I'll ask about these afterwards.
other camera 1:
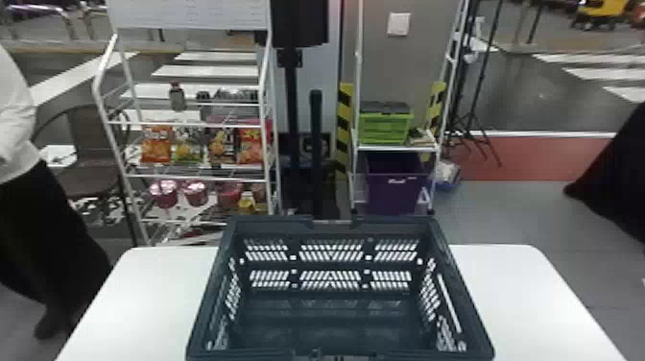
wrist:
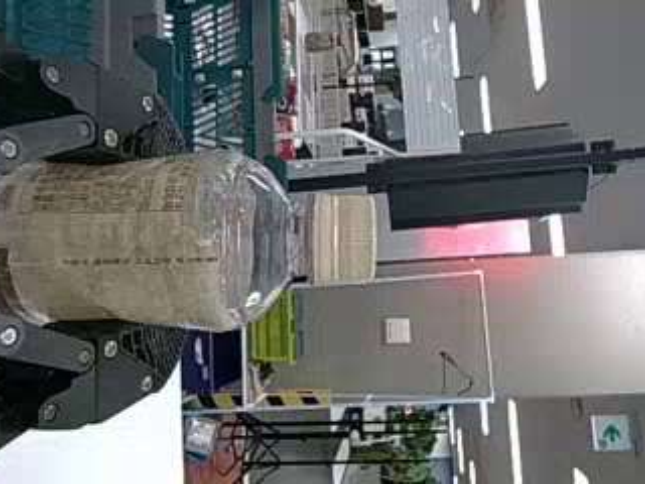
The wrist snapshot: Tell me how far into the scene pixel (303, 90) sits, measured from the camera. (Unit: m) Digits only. 1.49
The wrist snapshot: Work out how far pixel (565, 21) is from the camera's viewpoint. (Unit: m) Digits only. 3.70
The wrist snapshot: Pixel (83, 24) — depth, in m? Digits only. 0.33
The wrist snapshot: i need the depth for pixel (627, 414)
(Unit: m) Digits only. 2.83
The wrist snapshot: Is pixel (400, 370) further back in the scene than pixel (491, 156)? yes
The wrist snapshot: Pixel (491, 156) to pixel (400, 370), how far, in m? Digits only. 1.20
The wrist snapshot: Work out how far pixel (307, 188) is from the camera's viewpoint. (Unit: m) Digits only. 1.61
